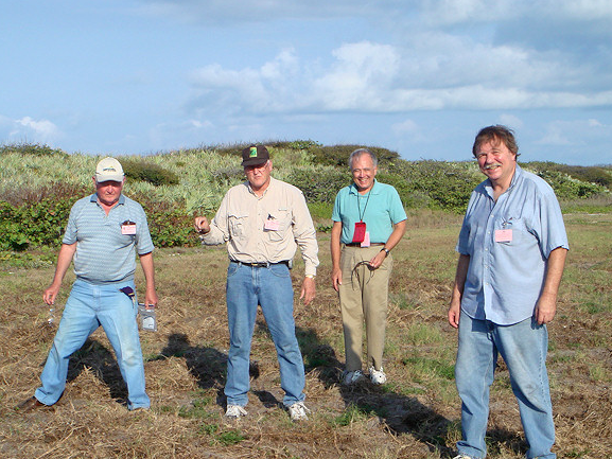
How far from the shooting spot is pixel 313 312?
9.37 m

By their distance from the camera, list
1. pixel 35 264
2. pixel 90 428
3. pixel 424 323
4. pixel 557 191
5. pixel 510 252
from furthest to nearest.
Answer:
pixel 557 191 > pixel 35 264 > pixel 424 323 > pixel 90 428 > pixel 510 252

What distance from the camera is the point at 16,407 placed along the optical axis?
5.57 metres

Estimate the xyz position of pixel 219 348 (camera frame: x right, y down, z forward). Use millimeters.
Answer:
(-967, 1323, 7670)

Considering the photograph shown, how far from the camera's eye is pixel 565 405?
5761mm

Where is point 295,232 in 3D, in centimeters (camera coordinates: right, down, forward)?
(-8, 3, 542)

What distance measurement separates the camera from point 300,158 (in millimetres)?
35014

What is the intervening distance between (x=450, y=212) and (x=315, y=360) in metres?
19.9

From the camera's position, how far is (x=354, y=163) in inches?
248

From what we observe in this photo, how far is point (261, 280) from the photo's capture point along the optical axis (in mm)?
5208

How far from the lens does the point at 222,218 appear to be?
534 centimetres

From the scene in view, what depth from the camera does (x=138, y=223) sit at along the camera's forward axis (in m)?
5.38

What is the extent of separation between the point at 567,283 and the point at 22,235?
1082 centimetres

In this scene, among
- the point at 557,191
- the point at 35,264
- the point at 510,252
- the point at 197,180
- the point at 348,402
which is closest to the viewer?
the point at 510,252

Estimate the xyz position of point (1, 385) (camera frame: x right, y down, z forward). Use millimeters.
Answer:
(-2712, 1391, 6164)

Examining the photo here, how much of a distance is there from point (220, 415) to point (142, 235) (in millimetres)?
1565

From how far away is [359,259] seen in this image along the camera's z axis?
6421mm

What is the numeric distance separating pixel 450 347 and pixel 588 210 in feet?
84.1

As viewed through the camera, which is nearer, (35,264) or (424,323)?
(424,323)

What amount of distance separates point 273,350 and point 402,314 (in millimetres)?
2257

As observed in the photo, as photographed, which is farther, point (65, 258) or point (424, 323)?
point (424, 323)

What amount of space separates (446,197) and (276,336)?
22520 millimetres

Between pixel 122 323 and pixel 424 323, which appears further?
pixel 424 323
